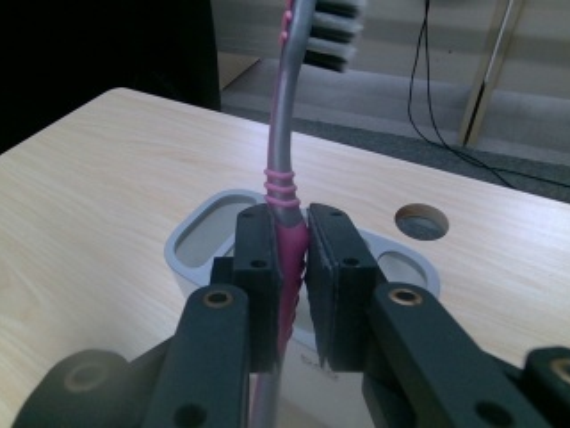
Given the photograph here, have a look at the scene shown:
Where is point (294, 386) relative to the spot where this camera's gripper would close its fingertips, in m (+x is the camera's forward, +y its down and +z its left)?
(0.124, 0.097, -0.005)

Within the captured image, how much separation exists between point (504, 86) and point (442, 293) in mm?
1333

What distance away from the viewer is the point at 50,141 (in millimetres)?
543

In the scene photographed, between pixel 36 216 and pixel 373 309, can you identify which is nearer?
pixel 373 309

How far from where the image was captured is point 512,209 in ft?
1.30

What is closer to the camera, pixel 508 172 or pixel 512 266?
pixel 512 266

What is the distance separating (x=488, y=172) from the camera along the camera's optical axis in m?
1.51

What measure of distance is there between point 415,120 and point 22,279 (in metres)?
1.60

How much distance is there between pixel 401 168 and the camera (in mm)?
453

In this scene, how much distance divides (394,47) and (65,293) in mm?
1447

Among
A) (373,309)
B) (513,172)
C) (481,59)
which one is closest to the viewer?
(373,309)

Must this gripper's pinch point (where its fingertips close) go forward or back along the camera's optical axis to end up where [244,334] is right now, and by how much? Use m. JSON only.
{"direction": "back", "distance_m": 0.050}

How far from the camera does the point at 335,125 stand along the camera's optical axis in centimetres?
180.3

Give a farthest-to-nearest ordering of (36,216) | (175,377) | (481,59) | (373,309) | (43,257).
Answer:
(481,59) → (36,216) → (43,257) → (373,309) → (175,377)

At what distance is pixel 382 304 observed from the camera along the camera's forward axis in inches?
2.82

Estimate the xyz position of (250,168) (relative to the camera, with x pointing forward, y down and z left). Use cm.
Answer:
(46.7, -5.5, 4.3)

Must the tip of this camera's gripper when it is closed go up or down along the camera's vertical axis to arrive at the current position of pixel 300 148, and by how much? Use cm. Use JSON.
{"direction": "up", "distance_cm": 9.0}

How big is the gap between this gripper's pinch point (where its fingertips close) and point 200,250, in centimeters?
15.0

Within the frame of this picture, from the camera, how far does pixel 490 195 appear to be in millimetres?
413

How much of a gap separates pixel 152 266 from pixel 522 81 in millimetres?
1447

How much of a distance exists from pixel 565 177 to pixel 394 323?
1.72 m

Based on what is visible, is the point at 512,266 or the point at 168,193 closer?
the point at 512,266

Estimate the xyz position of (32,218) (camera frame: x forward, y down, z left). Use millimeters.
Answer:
(425, 5, 293)

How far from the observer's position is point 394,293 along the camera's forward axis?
0.07 metres

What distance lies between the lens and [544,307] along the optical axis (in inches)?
12.64

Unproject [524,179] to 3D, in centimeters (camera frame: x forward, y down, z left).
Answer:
(147.7, -12.7, -87.2)

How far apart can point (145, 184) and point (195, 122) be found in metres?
0.14
